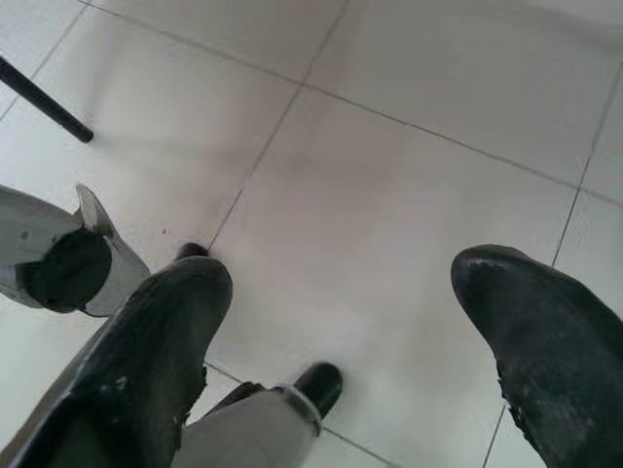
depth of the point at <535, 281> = 7.4 cm
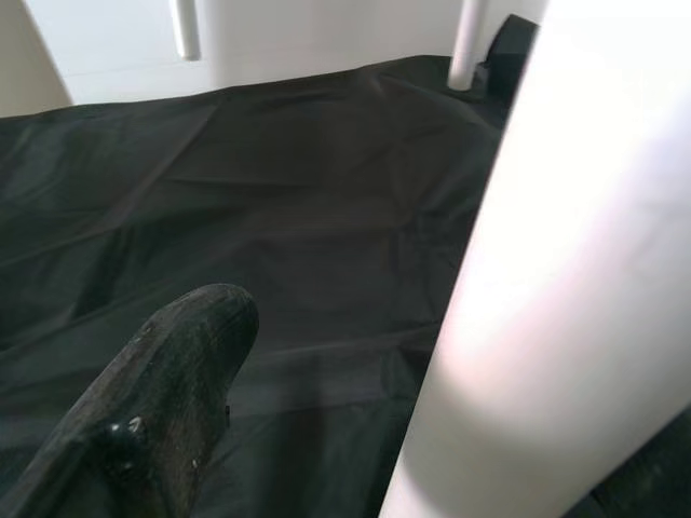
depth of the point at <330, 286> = 20.4 cm
